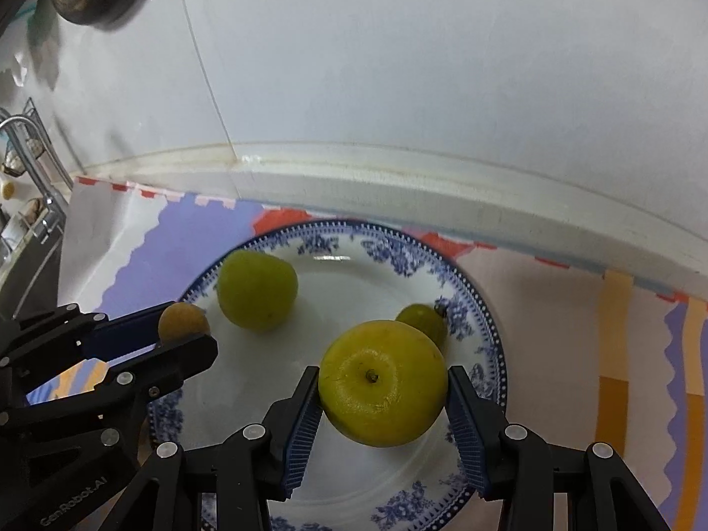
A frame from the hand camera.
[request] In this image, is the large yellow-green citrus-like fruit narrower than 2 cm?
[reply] no
